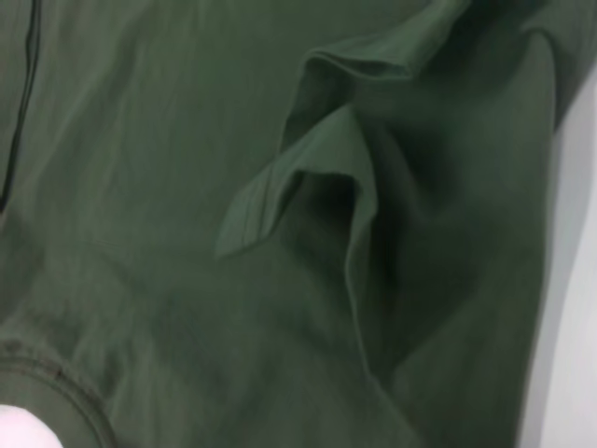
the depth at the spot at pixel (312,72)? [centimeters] approx. 27.0 centimeters
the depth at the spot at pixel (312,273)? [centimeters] approx. 25.2 centimeters
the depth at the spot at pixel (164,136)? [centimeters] approx. 31.6 centimeters
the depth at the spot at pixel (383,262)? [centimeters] approx. 23.2 centimeters
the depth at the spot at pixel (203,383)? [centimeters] approx. 26.4 centimeters
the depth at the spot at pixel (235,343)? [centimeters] approx. 26.2 centimeters
